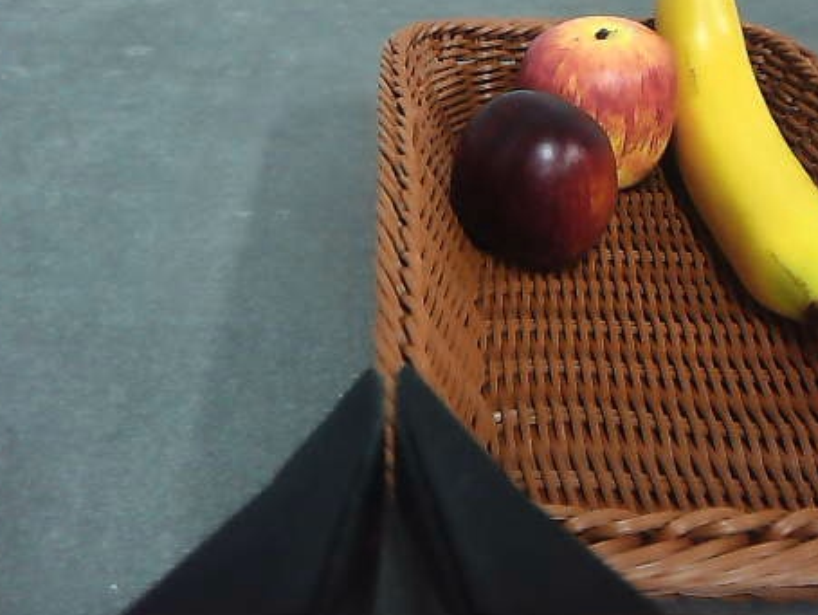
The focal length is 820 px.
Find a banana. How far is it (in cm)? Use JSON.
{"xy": [782, 238], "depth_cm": 28.5}
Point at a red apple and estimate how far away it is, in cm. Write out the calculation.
Position in the image: (606, 64)
Edges: (553, 25), (668, 138)
Span in the image = sqrt((668 - 553)**2 + (138 - 25)**2) = 161 px
Physical span ~ 6.8 cm
Distance = focal length * physical span / span in the image = 820 * 6.8 / 161 = 34.6 cm
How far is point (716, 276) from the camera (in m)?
0.320
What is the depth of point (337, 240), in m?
0.351
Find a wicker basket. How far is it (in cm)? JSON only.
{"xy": [730, 451], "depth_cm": 25.2}
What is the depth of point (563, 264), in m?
0.315
